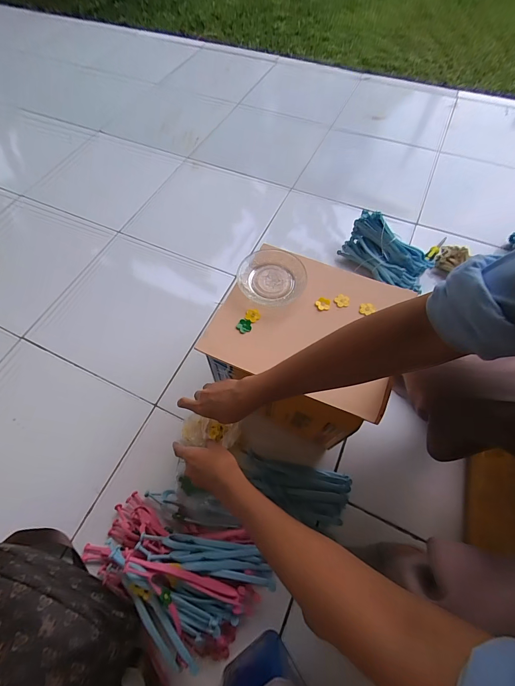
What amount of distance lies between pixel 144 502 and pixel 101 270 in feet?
1.88

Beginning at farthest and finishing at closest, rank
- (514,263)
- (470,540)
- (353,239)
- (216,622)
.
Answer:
(353,239) > (470,540) > (216,622) > (514,263)

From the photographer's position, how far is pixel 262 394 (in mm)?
375

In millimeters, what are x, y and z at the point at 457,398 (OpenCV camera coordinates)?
(208, 58, 332)

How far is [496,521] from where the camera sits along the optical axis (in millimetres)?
496

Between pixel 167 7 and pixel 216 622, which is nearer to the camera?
pixel 216 622

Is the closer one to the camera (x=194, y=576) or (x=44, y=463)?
(x=194, y=576)

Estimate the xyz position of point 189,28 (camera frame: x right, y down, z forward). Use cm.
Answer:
(-45.4, -208.3, 199.9)

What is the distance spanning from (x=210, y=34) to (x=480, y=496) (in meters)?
2.78

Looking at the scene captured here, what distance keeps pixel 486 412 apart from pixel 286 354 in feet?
0.81

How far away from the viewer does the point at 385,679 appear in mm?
193

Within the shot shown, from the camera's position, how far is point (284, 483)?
23.56 inches

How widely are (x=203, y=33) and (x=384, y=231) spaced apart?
7.513ft

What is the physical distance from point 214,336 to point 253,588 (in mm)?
420

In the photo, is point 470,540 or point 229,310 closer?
point 229,310

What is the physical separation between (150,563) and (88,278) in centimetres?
66.7

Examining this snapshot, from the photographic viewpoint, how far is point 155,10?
193.4 cm

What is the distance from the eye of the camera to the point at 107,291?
0.82m

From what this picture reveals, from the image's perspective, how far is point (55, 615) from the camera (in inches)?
16.45

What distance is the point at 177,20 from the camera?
198.9 cm

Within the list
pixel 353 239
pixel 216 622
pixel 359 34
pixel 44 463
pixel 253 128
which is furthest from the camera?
pixel 359 34

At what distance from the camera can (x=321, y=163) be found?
1.16m

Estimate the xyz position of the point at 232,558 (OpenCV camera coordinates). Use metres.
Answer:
(-0.044, 0.359, 0.519)
